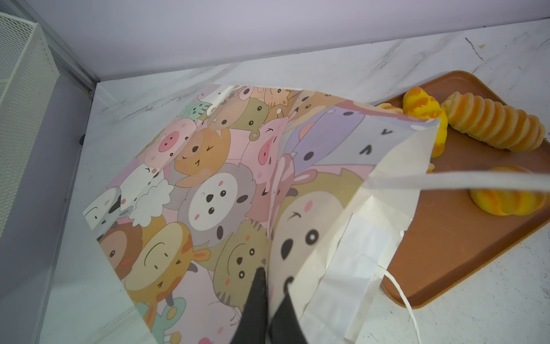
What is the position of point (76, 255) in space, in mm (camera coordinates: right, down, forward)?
(-291, 121, 291)

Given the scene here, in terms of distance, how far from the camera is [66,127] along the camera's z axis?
1.193 ft

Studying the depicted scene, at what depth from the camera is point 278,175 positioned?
0.128 m

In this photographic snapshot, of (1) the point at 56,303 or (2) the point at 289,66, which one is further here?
(2) the point at 289,66

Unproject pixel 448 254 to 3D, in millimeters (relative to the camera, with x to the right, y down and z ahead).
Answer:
(257, 114, 277)

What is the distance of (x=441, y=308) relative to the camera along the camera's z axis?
25.6 cm

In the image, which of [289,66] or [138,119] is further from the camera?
[289,66]

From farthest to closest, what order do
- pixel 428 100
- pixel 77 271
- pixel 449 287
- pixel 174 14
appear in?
pixel 174 14
pixel 428 100
pixel 77 271
pixel 449 287

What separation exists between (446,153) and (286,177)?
36.7 centimetres

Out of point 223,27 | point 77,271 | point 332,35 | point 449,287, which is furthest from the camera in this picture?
point 332,35

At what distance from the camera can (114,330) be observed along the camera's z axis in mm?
255

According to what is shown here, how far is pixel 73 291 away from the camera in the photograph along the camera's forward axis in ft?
0.897

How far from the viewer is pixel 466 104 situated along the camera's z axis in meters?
0.321

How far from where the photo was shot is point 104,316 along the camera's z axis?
26.1 centimetres

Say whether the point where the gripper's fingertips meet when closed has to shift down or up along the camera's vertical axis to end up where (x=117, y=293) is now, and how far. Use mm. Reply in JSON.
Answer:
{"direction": "down", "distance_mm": 112}

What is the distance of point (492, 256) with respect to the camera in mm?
274

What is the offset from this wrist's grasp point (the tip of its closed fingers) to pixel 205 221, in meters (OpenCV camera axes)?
(-0.075, 0.007, 0.135)

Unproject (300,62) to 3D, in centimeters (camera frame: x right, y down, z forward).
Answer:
(6.6, -21.8, 42.3)

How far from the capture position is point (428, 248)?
280 mm

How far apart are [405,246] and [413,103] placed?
22.6 centimetres

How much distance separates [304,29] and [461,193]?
0.410 metres

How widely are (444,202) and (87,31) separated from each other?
684mm

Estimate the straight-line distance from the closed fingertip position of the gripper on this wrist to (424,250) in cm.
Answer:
29.7

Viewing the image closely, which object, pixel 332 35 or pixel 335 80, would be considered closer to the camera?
pixel 335 80

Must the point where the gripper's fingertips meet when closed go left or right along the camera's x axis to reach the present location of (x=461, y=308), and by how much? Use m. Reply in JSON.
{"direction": "right", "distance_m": 0.255}

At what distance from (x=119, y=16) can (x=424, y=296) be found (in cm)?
64.1

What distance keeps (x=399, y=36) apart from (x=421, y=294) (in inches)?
20.34
